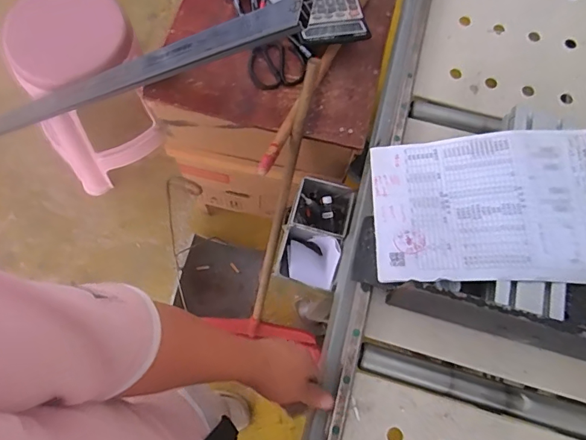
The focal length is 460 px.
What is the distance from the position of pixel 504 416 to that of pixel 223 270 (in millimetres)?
966

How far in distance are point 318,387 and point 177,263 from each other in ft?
2.82

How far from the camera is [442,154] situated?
669 millimetres

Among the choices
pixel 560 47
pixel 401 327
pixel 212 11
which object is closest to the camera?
pixel 401 327

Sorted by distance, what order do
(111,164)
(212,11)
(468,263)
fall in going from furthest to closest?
(111,164)
(212,11)
(468,263)

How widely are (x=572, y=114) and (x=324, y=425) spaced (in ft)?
2.03

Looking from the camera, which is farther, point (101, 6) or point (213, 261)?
point (213, 261)

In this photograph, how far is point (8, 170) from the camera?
146.1 centimetres

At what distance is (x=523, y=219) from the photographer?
1.981ft

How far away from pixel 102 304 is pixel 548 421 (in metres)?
0.58

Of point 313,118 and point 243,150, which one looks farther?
point 243,150

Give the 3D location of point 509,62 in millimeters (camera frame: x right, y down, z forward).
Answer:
(366, -268, 801)

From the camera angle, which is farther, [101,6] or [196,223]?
[196,223]

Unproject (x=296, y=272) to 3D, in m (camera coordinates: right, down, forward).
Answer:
(0.005, 0.092, 0.825)

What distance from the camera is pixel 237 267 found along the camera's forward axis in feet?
4.74

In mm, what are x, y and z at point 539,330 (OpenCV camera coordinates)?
(279, 124, 551)

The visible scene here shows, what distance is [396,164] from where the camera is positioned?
680 mm

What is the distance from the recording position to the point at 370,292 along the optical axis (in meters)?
0.65

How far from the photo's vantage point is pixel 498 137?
0.66 meters

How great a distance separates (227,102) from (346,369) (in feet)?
1.65

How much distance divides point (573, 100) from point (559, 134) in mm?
172

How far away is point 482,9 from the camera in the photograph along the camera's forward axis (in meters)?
0.83

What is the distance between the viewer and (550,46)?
81.2 centimetres
